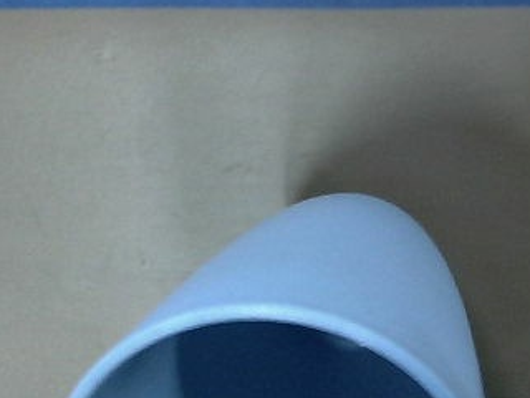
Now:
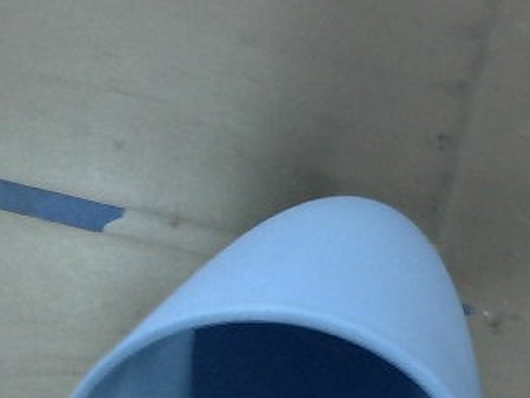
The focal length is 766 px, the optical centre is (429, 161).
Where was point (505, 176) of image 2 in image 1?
out of view
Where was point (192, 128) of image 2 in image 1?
out of view
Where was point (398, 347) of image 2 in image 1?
moved
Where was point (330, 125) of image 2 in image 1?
out of view
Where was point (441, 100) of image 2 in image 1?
out of view
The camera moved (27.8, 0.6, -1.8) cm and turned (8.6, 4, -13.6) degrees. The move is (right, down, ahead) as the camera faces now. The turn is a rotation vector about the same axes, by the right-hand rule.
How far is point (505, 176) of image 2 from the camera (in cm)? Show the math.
Same point in image 1: out of view, so can't triangulate
Estimated depth ≈ 26.2 cm
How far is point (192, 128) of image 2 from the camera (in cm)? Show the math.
Same point in image 1: out of view, so can't triangulate
Estimated depth ≈ 25.8 cm
